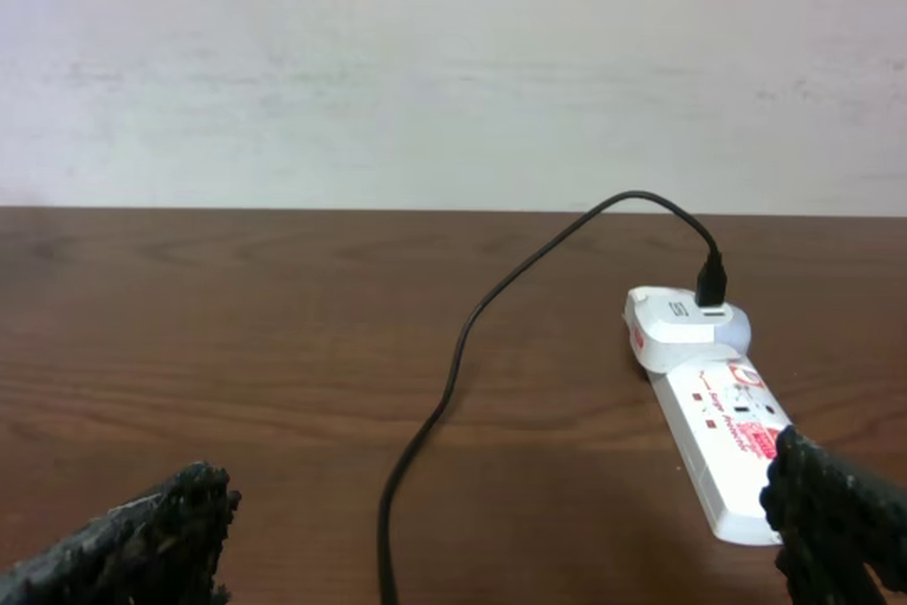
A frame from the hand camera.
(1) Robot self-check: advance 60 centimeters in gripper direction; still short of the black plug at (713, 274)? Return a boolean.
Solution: False
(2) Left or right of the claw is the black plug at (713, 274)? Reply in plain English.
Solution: It's right for the black plug at (713, 274).
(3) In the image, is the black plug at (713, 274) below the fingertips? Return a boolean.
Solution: False.
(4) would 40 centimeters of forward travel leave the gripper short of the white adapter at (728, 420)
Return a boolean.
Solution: False
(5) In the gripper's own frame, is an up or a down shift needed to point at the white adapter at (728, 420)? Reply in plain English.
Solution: Go down.
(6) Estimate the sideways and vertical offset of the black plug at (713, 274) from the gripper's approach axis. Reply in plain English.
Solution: It's 14.5 centimeters to the right and 5.6 centimeters down.
